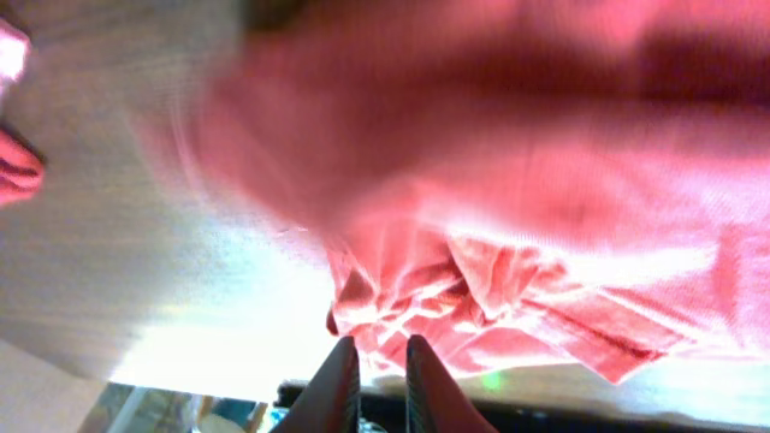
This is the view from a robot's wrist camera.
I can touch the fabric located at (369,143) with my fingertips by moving zero inches left, one inch up and three inches forward.
